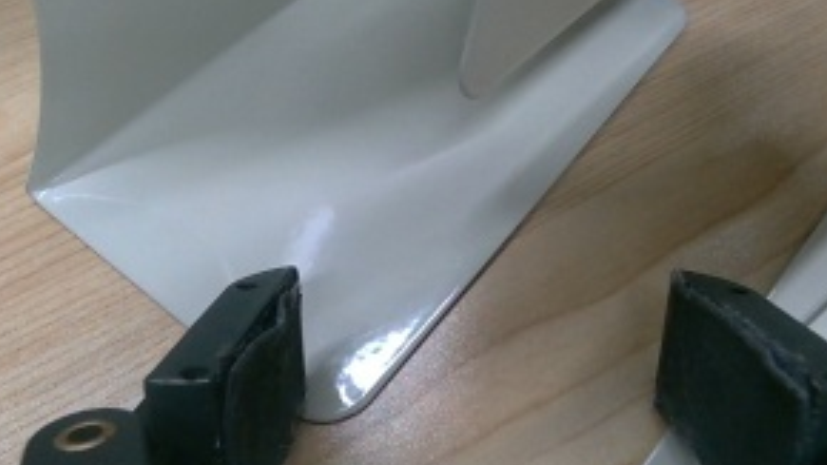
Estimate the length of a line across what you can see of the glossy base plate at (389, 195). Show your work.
Actual span ≈ 11.2 cm
Edges: (29, 179), (557, 179)
Span in the image = 557 - 29 = 528 px
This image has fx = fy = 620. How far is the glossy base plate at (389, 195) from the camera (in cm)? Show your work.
Distance from the camera = focal length × actual span / span in the image = 620 × 11.2 / 528 = 13.2 cm
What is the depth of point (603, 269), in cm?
11.8
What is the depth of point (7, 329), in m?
0.11
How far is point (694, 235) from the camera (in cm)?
12.1
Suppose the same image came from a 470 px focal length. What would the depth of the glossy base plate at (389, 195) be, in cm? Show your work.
Distance from the camera = focal length × actual span / span in the image = 470 × 11.2 / 528 = 10.0 cm
